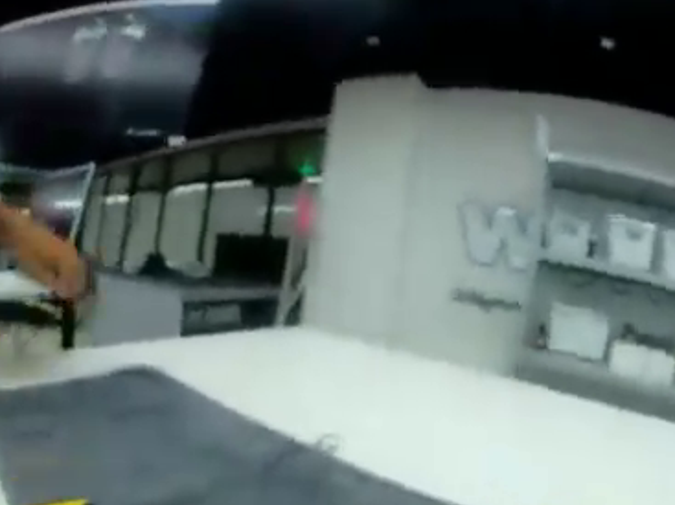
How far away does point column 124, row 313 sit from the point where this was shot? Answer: 2.44 meters
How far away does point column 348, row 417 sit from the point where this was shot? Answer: 0.55 meters
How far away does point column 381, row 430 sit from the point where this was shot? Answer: 0.52 meters
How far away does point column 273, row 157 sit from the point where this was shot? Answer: 4.20 meters
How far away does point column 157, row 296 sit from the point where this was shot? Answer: 2.29 meters
